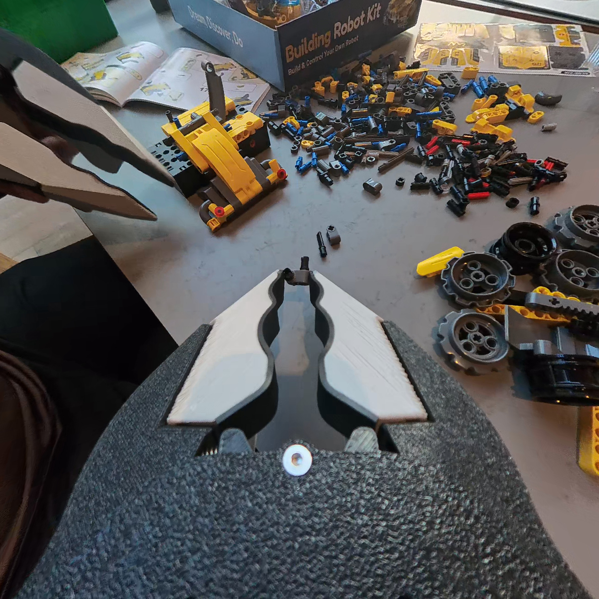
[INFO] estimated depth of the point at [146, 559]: 3.9cm
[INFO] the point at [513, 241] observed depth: 17.5cm
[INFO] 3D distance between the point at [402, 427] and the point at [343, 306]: 5.2cm
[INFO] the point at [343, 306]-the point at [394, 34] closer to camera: The point at [343, 306]
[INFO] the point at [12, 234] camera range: 124.5cm
